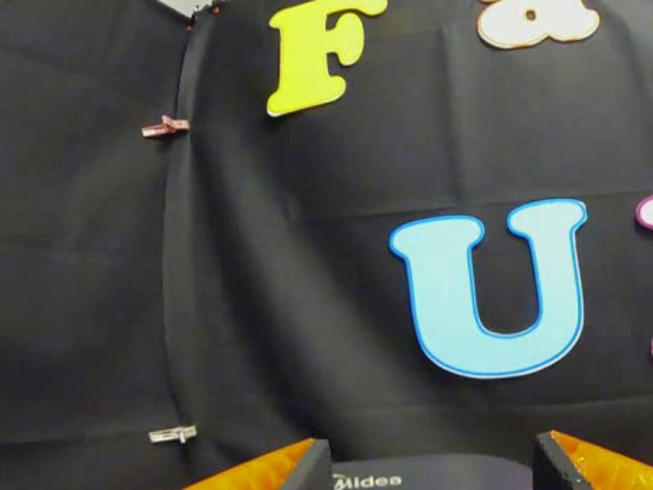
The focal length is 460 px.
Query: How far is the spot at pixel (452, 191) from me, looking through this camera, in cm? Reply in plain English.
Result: Close to 76.4 cm.
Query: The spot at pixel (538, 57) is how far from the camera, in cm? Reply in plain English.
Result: Close to 73.2 cm.
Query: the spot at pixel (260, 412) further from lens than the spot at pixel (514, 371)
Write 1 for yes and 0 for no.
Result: 1
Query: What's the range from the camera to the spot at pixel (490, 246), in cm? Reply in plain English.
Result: 71.3 cm from the camera.
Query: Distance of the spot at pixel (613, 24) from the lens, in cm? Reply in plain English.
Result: 66.3 cm from the camera.
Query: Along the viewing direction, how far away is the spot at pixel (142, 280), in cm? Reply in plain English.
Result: I'd estimate 89.5 cm.
